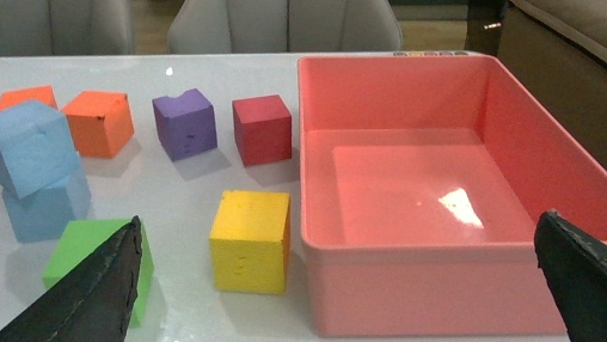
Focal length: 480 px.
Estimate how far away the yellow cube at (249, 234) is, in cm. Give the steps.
Actual span ≈ 8.5 cm
Endpoints: (246, 291), (252, 191)
Span in the image = sqrt((252 - 246)^2 + (291 - 191)^2) = 100 px
Distance from the camera = focal length * actual span / span in the image = 480 * 8.5 / 100 = 40.8 cm
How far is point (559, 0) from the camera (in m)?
1.36
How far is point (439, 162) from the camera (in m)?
0.57
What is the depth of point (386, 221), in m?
0.48
